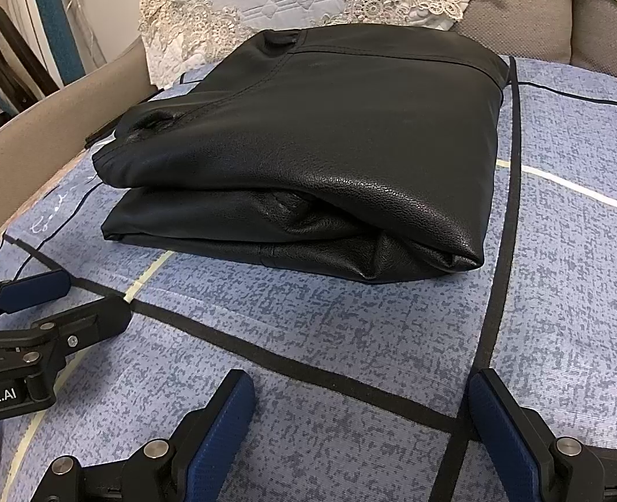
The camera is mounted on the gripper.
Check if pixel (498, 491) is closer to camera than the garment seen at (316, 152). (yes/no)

yes

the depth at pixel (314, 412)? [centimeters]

10.6 cm from the camera.

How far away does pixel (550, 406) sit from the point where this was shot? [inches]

Around 3.5 in.

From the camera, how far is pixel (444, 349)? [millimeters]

I'd estimate 111 mm.

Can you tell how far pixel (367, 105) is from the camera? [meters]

Maybe 0.154 m.

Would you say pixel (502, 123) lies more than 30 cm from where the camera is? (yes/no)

no

